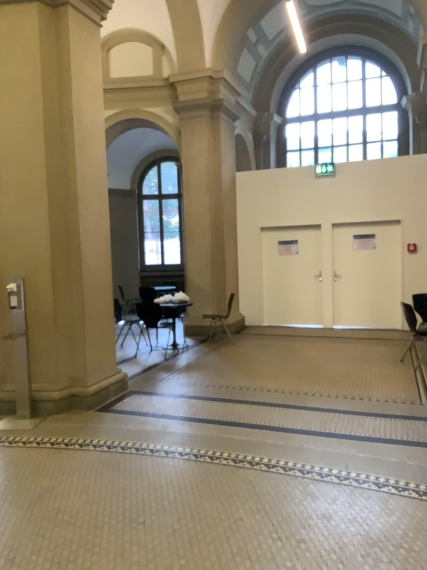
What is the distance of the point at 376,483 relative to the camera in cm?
308

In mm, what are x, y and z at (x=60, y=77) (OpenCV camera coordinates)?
(-1508, -2004, 4672)

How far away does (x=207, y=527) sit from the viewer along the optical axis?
265 cm

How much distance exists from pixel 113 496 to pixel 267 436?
1411mm

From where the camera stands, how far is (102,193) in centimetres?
496

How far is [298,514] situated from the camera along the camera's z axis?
276 centimetres

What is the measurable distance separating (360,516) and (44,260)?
3.48 m

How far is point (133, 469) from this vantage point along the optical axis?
3.38m

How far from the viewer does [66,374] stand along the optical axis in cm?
480

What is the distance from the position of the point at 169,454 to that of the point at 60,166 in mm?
2905

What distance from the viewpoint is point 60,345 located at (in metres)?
4.75

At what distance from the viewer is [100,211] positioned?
4.95 meters

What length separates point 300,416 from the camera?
4367 mm

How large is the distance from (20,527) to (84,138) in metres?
3.58

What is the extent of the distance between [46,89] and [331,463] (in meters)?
4.18

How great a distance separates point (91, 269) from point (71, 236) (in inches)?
15.3

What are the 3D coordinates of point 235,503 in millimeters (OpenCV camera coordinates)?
(129, 1328, 2891)

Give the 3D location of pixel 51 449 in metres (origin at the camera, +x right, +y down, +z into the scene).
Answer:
(-1.28, 1.31, 3.76)
